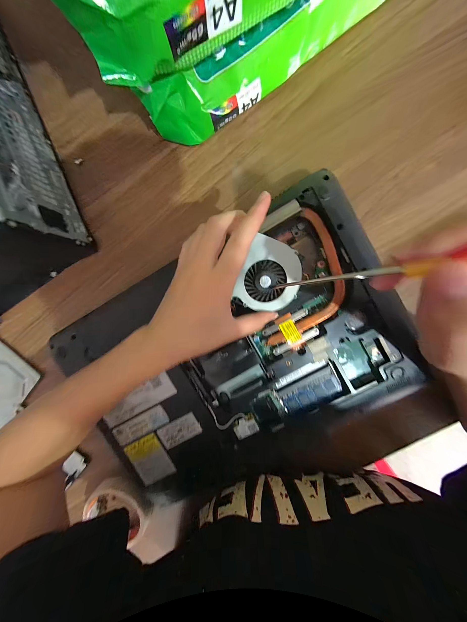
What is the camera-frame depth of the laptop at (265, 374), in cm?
22.7
